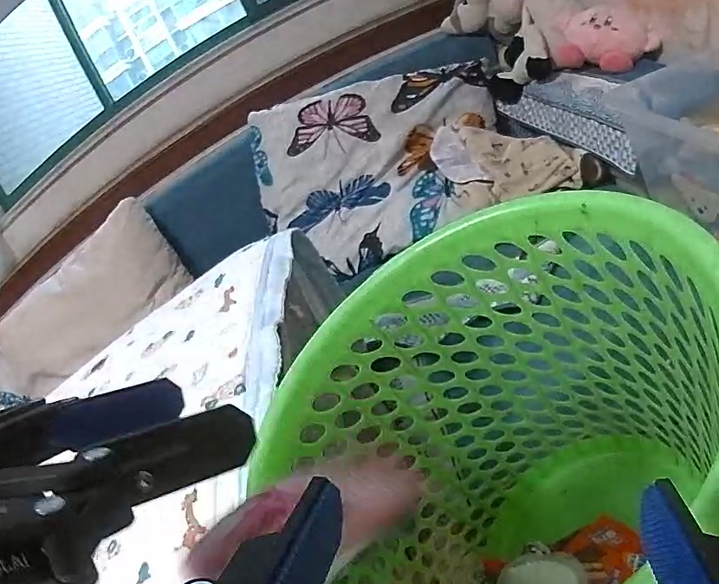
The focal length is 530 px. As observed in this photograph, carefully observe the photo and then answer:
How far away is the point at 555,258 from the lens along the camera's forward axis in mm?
313

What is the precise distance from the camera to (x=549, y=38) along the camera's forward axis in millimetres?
1023

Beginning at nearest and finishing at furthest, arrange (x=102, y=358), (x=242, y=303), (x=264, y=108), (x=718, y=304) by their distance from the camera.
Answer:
(x=718, y=304) → (x=242, y=303) → (x=102, y=358) → (x=264, y=108)

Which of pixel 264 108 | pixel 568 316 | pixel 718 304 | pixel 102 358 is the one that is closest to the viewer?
pixel 718 304

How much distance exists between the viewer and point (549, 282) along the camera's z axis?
0.328 m

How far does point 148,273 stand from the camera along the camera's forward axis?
50.43 inches

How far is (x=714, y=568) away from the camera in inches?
2.63

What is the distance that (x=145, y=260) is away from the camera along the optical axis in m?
1.282

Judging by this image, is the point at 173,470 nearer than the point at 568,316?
Yes

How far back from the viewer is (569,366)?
1.205 feet

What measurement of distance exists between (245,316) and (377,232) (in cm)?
67.1

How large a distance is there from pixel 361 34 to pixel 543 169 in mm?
839

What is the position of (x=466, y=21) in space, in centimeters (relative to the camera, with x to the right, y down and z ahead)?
(23.3, -69.5, 122.3)

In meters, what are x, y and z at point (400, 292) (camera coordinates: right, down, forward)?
(0.027, 0.000, 0.349)

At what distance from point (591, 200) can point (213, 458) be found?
0.234 m

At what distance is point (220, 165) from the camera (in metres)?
1.318

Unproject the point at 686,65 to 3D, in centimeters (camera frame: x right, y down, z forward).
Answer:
(48.1, -37.5, 66.8)

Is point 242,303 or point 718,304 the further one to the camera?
point 242,303

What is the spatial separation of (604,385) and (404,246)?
0.774 metres

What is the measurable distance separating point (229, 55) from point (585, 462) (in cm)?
188.4

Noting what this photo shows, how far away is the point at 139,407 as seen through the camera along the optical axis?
0.653 feet

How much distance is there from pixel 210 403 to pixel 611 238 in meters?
0.320

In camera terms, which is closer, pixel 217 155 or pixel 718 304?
pixel 718 304
